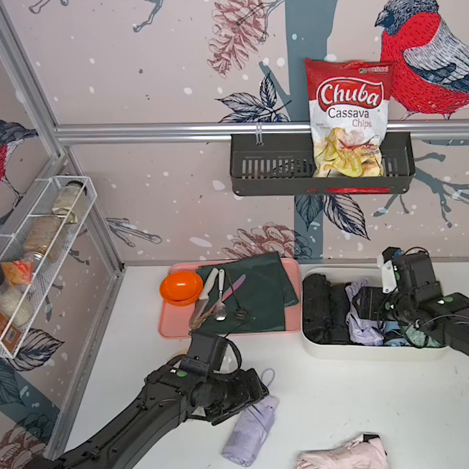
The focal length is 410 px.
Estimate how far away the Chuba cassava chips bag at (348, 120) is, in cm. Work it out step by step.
Endpoints: (348, 61), (348, 179)
True span: about 23.2 cm
Apparent span = 179 - 61 = 118 px
Distance from the camera = focal length * true span / apparent span = 410 * 23.2 / 118 = 80.6 cm
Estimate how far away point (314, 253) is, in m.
1.259
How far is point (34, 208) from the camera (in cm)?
84.3
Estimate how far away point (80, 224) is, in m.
0.882
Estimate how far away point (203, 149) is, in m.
1.023
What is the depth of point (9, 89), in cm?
84.2
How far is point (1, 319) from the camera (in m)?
0.649
